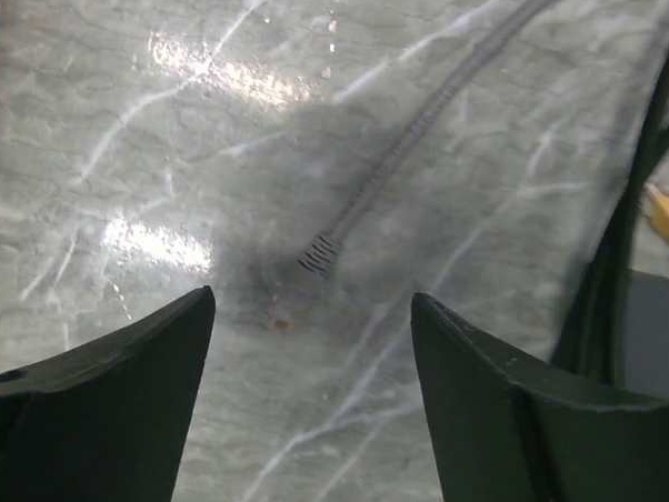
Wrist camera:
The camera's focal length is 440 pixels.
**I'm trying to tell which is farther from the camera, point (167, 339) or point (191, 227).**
point (191, 227)

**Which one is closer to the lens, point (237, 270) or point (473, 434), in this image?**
point (473, 434)

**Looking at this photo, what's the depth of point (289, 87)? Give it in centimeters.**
16.2

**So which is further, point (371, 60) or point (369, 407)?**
point (369, 407)

